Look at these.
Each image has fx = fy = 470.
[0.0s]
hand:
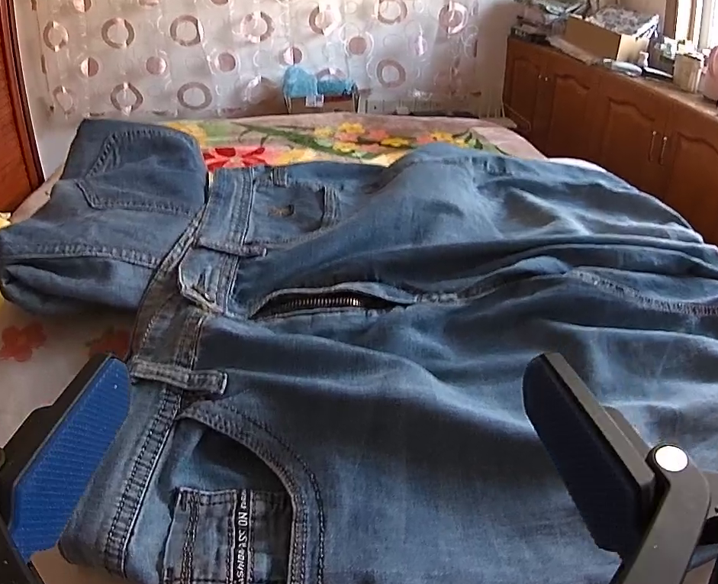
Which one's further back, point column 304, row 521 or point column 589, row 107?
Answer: point column 589, row 107
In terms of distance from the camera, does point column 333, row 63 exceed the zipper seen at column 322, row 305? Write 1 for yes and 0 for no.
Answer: 1
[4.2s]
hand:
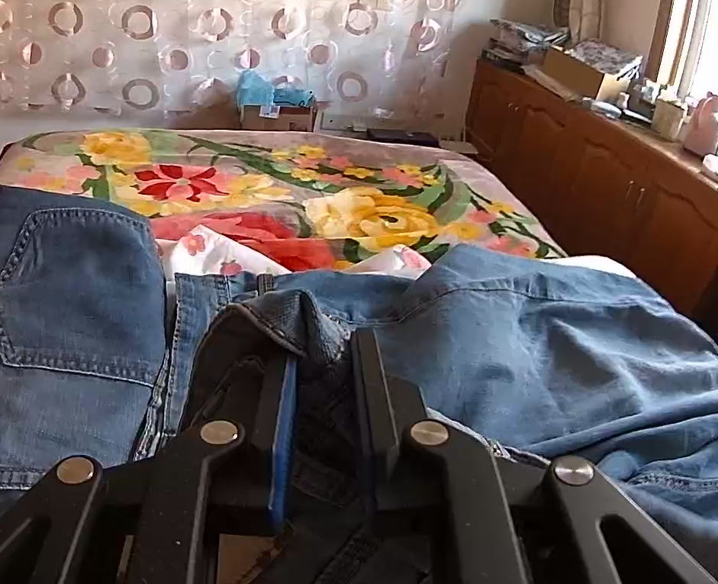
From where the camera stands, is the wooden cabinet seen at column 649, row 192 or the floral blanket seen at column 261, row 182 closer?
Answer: the floral blanket
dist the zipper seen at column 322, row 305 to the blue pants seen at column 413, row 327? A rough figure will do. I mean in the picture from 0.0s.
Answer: 58 millimetres
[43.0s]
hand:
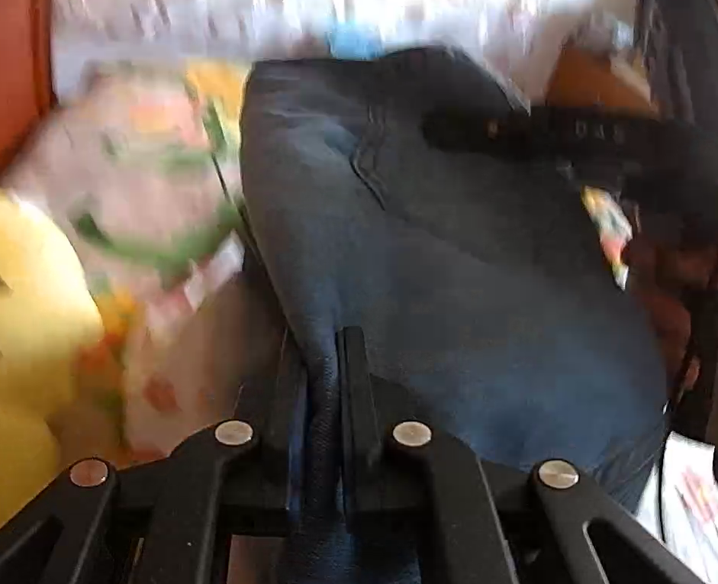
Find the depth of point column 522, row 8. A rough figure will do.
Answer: 1722 millimetres
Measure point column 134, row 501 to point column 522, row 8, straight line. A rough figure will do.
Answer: 2219 millimetres
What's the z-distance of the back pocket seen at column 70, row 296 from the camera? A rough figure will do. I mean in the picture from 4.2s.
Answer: 253 millimetres
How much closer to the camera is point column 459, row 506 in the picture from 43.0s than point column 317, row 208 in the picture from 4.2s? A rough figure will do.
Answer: 958 millimetres
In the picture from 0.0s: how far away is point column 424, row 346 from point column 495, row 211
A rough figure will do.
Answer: 199 millimetres
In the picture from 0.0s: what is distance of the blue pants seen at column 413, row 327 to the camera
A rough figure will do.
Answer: 293 millimetres
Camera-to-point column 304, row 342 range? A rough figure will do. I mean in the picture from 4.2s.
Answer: 110 millimetres
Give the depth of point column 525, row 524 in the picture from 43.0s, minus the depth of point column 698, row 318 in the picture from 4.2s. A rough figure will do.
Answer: -1125 millimetres
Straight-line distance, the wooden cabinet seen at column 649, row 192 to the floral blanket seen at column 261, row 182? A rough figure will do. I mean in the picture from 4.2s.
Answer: 1213 millimetres
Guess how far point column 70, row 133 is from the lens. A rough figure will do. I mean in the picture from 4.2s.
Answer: 1071 millimetres
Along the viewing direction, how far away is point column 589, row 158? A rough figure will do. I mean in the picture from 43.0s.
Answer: 144 millimetres
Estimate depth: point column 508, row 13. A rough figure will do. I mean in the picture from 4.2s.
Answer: 1893 millimetres
